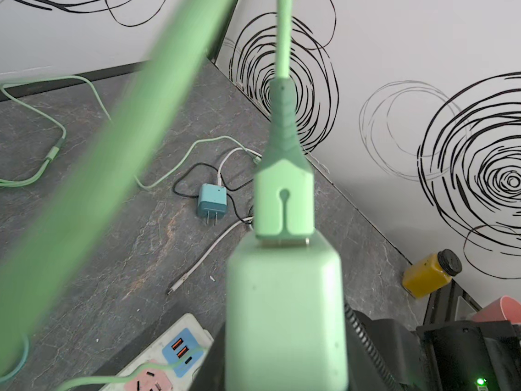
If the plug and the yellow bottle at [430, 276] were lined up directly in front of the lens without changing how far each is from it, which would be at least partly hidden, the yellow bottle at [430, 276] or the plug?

the yellow bottle

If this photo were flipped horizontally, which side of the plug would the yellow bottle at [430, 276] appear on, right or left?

left

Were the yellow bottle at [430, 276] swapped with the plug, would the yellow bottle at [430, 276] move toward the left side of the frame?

yes

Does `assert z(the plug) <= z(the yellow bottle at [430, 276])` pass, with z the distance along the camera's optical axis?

yes

